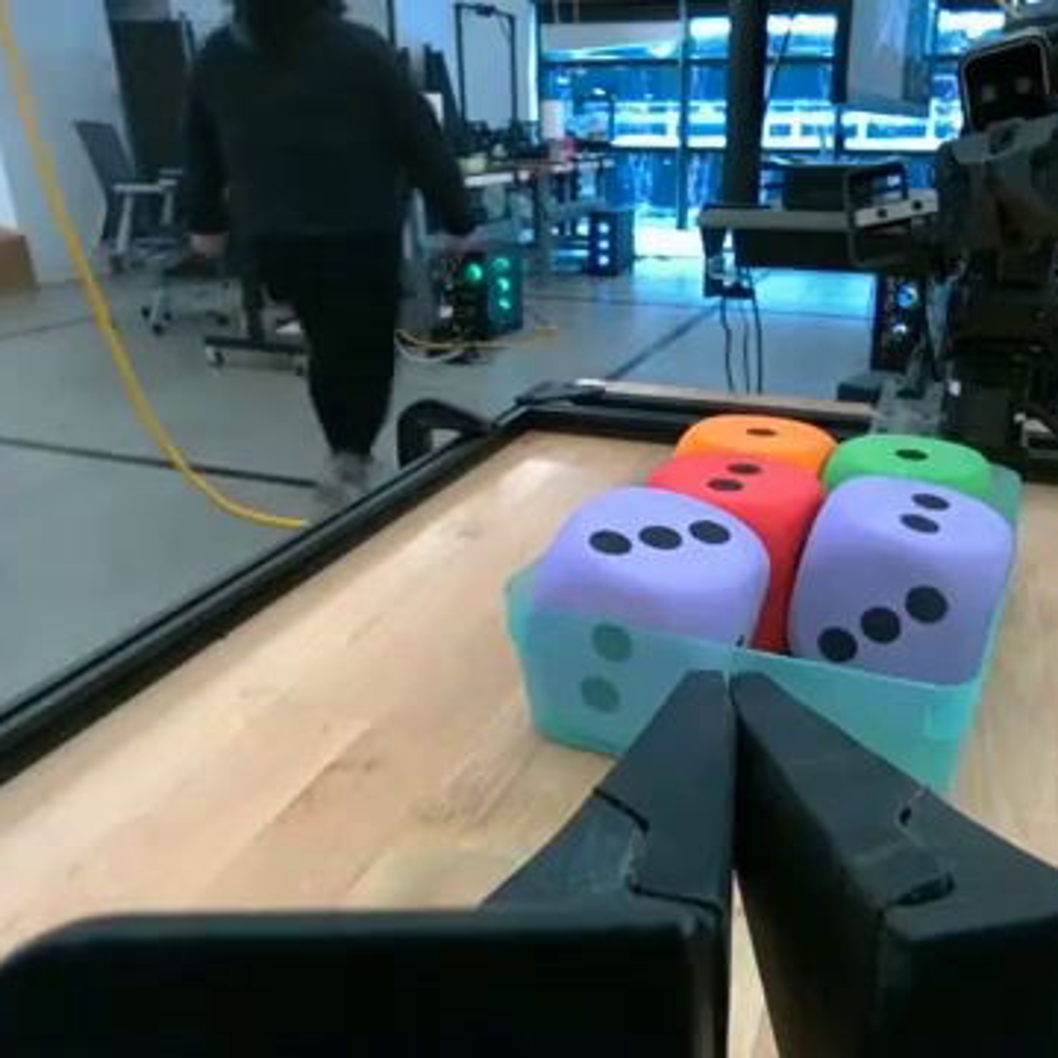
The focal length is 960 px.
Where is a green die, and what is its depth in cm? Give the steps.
Pixel: (933, 459)
Edges: (830, 460), (989, 469)
Size in the image = √((989 − 830)² + (469 − 460)²) = 159 px
Physical size ≈ 7.8 cm
Distance = focal length × physical size / size in the image = 960 × 7.8 / 159 = 47.1 cm
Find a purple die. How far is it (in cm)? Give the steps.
Pixel: (906, 562)
Edges: (804, 557), (999, 599)
Size in the image = √((999 − 804)² + (599 − 557)²) = 199 px
Physical size ≈ 8.0 cm
Distance = focal length × physical size / size in the image = 960 × 8.0 / 199 = 38.6 cm
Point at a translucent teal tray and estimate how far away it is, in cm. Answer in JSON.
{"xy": [606, 671], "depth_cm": 36.2}
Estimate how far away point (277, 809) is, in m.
0.35
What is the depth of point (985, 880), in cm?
6.1
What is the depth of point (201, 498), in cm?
293.6
